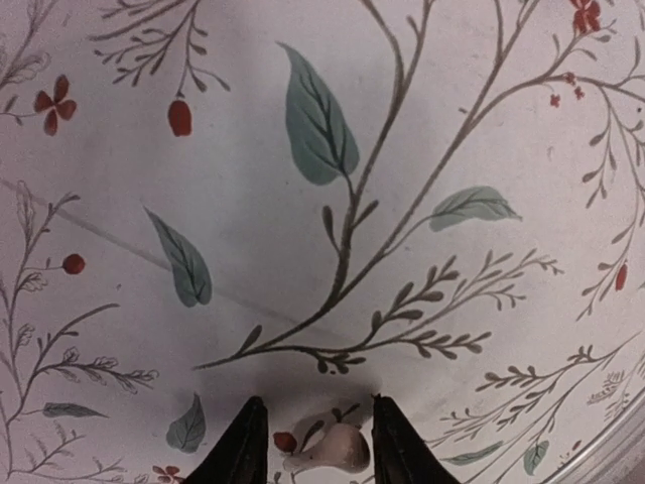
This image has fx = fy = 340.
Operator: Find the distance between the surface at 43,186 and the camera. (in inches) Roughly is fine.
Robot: 3 in
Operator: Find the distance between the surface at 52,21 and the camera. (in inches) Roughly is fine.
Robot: 2 in
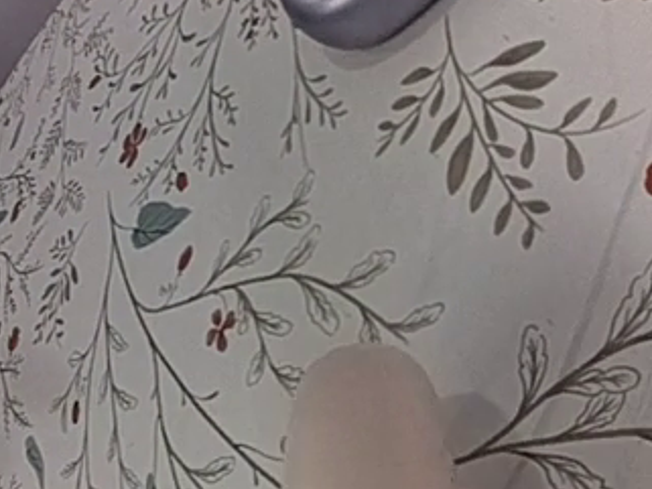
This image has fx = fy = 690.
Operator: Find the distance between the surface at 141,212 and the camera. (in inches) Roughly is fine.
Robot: 9 in
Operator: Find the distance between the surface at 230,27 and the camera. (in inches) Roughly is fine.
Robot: 10 in
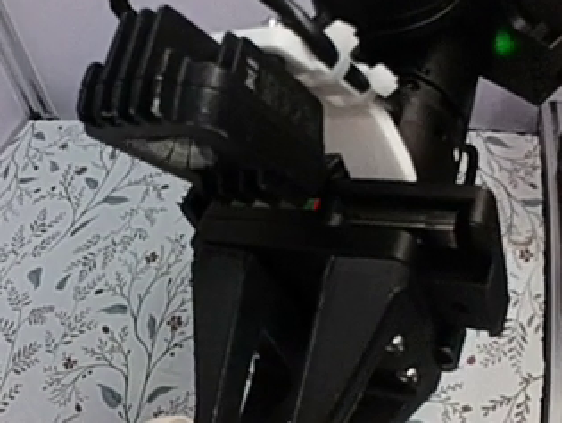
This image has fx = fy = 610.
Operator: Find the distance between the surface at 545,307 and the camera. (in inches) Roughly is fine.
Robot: 19 in
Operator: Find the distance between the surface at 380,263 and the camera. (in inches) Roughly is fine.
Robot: 6 in
